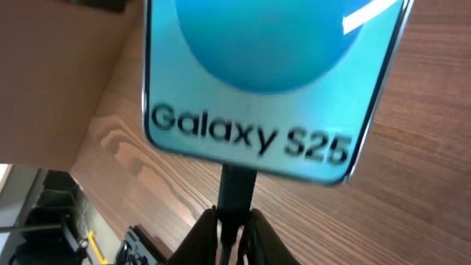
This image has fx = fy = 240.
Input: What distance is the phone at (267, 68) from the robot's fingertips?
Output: ~61 millimeters
